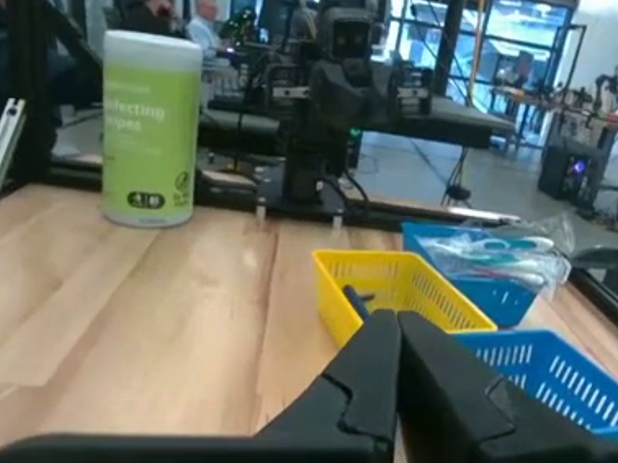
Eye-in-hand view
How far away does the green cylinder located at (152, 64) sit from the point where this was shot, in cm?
55.7 cm

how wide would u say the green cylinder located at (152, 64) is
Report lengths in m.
0.098 m

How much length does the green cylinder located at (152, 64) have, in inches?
8.2 in

